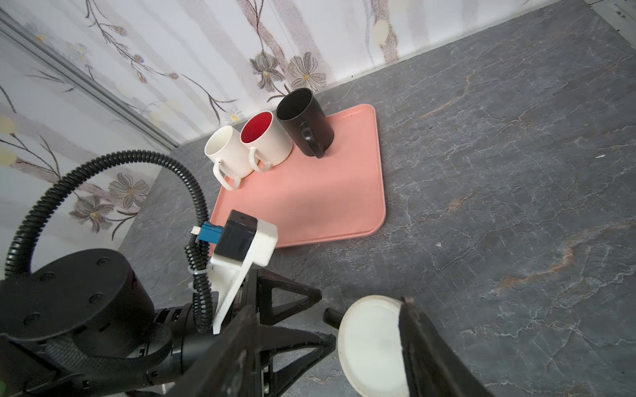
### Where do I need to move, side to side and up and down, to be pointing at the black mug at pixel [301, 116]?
Shift it 3.8 centimetres to the left and 2.1 centimetres up.

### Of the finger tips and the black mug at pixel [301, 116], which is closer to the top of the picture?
The black mug at pixel [301, 116] is nearer the top of the picture than the finger tips.

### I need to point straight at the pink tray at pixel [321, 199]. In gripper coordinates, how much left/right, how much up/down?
To line the gripper up with the pink tray at pixel [321, 199] in its own frame, it should move 0.5 centimetres to the left and 10.5 centimetres down.

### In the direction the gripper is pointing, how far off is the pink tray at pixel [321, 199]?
Something like 29.0 centimetres.

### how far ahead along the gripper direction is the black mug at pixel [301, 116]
Still 33.8 centimetres.

